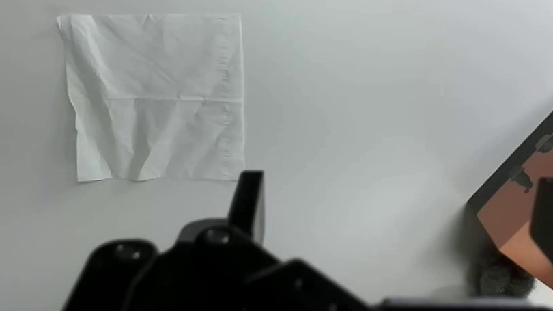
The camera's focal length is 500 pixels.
Is the white creased tissue near (160,99) more distant from the camera than 1000 mm? True or false?
false
Is point (485,125) more distant from the camera than 400 mm? True or false?
true
Is point (334,169) more distant from the camera than 500 mm? True or false?
true
